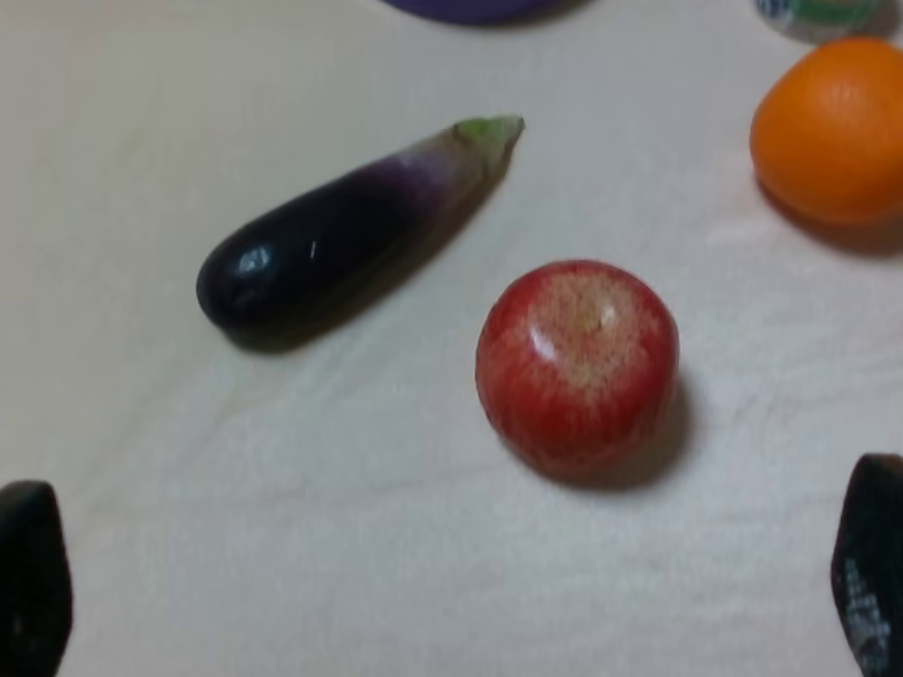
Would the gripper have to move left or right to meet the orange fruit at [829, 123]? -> Right.
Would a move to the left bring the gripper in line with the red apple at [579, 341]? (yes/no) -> No.
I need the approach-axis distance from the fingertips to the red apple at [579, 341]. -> 19.5 cm.
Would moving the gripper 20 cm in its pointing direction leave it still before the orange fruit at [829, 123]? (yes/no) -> Yes.
